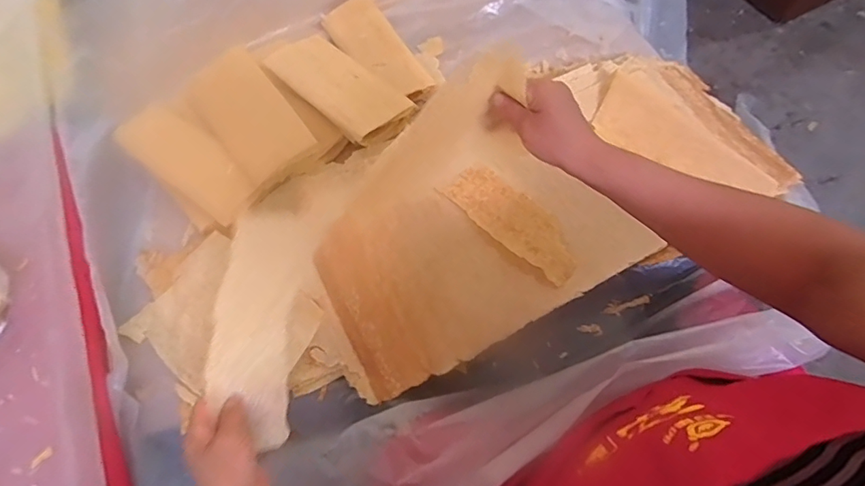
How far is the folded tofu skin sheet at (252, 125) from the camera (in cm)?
78.3
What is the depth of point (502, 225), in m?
0.64
